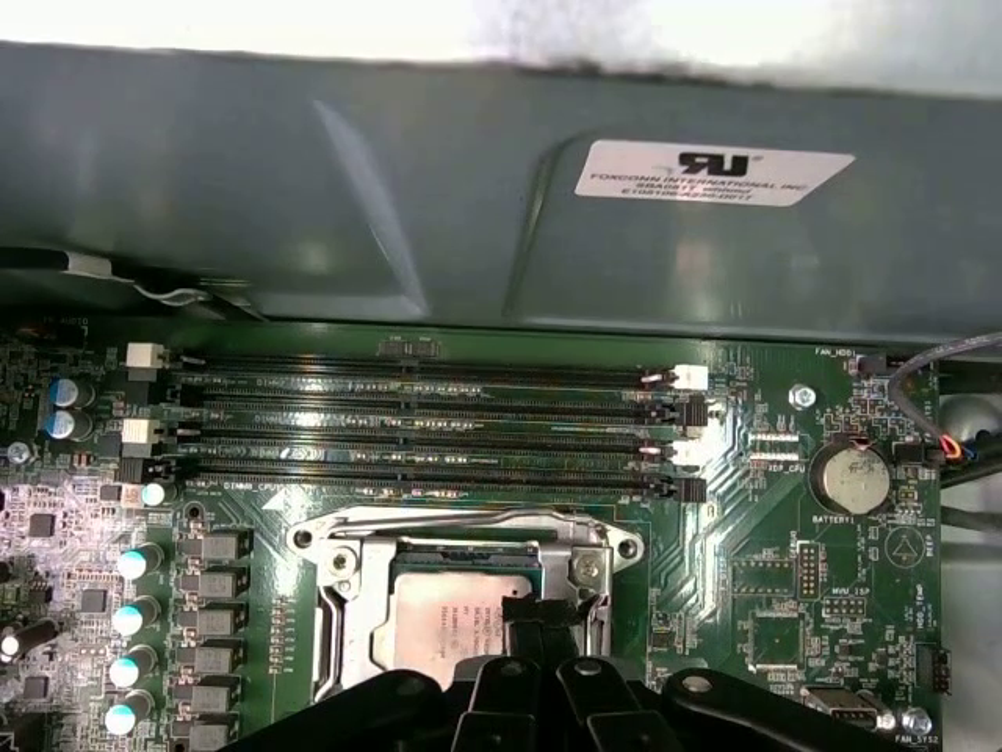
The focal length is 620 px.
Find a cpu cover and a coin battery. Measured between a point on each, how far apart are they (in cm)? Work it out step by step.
Cpu cover: at (470, 544), depth ≈ 17.4 cm
Coin battery: at (858, 475), depth ≈ 17.9 cm
Offset in the image plane ≈ 11.4 cm
Depth offset = 17.9 − 17.4 = 0.5 cm
Distance = √(offset in the image plane² + depth offset²) = √(11.4² + 0.5²) = 11.4 cm
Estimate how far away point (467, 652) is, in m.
0.170
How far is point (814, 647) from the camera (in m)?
0.182
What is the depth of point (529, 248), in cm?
10.8
